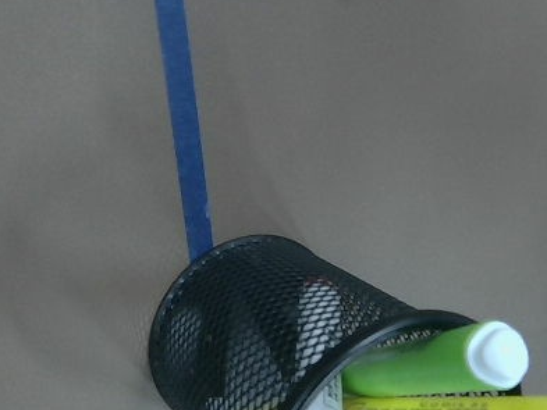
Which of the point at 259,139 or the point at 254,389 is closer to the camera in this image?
the point at 254,389

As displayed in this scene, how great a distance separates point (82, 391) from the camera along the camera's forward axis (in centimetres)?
22.7

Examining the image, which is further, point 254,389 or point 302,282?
point 302,282

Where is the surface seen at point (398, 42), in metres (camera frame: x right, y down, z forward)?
(0.049, -0.064, 0.258)

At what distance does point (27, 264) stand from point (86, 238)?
0.82 inches

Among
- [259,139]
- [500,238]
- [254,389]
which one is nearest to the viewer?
[254,389]

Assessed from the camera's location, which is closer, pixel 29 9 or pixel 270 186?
pixel 29 9

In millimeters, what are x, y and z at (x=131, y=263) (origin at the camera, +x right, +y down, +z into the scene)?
(-50, 21, 226)

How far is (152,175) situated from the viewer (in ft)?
0.732

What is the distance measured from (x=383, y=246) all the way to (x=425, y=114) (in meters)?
0.058

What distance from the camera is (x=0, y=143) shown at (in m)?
0.199

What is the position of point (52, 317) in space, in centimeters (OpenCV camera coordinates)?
(-7.5, 3.8, 21.7)

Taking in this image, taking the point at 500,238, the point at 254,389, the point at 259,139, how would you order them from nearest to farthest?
the point at 254,389 < the point at 259,139 < the point at 500,238

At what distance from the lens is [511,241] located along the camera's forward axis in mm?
312

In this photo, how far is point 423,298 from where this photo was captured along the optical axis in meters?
0.294

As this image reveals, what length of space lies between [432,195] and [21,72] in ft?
0.566

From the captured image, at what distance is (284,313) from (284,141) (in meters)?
0.074

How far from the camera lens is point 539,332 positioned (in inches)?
13.24

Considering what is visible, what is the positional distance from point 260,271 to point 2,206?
8.6cm

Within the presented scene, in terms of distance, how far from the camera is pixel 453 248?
0.295 meters

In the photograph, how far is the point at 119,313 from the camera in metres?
0.228

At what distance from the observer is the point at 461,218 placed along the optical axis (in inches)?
11.58

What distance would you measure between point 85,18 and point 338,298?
0.383ft
